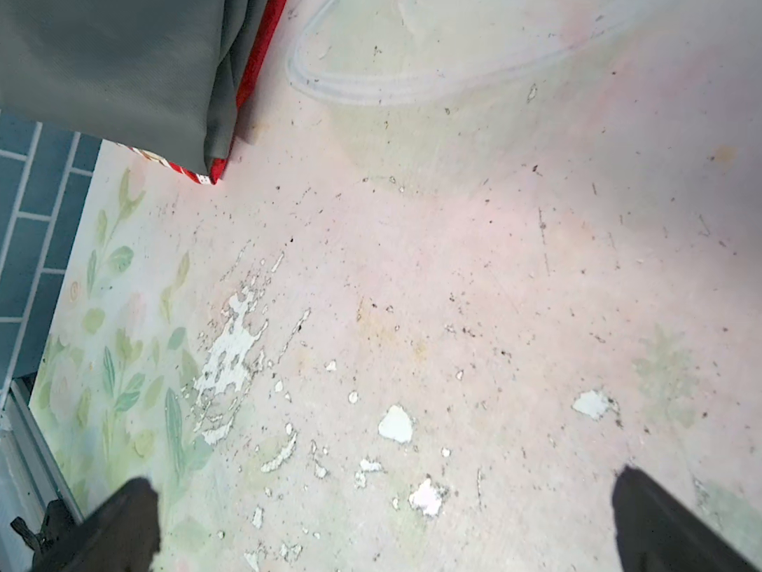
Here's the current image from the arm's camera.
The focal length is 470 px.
- How far is the grey cloth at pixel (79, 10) from the end of the gripper fingers? Answer in a sentence.
- The distance separating the grey cloth from the fingertips is 33.6 cm.
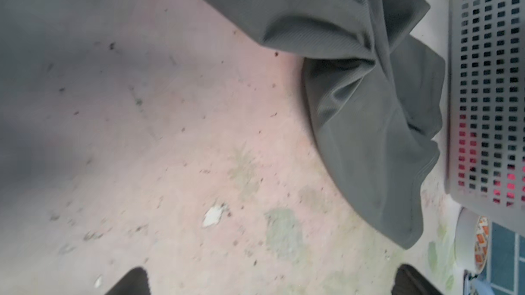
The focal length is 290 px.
- How far is the white perforated basket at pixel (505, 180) from the end of the gripper fingers? Answer in a sentence.
- The distance separating the white perforated basket from the fingertips is 38.8 cm.
